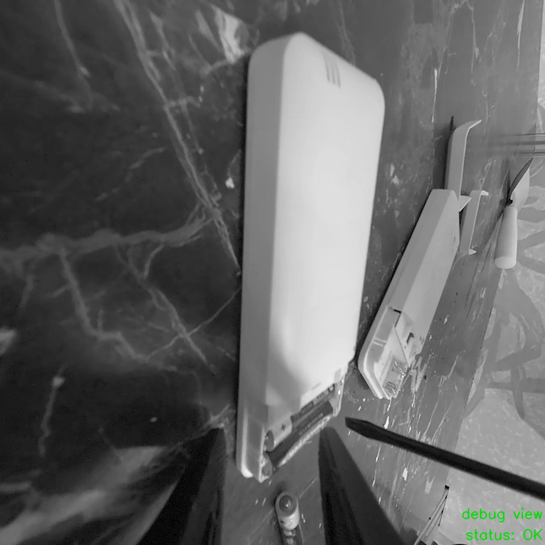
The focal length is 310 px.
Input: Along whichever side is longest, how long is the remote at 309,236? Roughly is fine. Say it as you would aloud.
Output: twelve centimetres
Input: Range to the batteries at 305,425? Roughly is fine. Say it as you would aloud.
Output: eleven centimetres
